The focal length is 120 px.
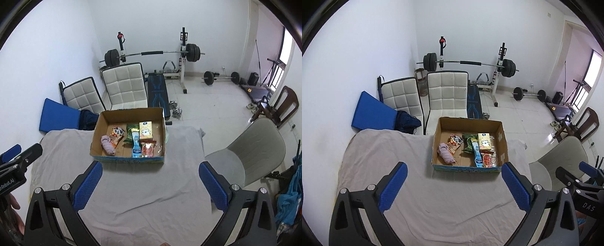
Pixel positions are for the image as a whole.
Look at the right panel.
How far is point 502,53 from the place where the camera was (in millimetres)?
1433

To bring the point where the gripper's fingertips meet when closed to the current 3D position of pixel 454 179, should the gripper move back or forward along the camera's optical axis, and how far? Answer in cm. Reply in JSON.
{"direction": "forward", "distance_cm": 36.2}

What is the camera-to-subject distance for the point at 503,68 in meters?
1.564

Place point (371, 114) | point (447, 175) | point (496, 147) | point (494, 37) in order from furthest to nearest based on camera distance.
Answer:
1. point (494, 37)
2. point (371, 114)
3. point (496, 147)
4. point (447, 175)

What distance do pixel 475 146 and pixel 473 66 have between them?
70.28 inches

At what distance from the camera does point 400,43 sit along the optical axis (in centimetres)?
105.3

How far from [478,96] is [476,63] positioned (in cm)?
54.0

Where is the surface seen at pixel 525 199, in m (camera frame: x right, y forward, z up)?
(0.052, 0.062, -0.052)

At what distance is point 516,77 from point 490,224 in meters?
2.443

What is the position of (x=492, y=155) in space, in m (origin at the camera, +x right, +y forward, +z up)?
(0.192, 0.553, -0.140)

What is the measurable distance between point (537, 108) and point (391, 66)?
266.9 cm

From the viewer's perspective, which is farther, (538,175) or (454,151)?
(538,175)

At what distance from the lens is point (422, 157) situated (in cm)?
55.4

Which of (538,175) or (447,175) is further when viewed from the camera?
(538,175)

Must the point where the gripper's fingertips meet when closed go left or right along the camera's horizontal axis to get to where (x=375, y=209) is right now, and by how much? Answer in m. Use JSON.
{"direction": "left", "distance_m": 0.049}

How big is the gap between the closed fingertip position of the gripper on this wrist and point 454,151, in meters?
0.439

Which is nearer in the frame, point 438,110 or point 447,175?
point 447,175

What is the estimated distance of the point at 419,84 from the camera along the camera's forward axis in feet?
6.288

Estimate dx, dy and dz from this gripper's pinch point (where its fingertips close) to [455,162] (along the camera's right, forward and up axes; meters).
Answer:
(0.005, 0.375, -0.121)

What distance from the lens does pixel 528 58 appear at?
5.203 ft

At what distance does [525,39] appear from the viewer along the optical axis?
1.315 meters

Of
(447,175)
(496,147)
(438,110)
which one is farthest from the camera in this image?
(438,110)

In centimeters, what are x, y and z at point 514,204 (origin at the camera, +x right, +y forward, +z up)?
(28.4, 40.1, -35.6)

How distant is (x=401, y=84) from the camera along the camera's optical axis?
0.913 metres

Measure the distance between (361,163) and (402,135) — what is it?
311 mm

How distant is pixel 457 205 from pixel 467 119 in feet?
1.344

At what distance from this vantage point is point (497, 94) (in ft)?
7.042
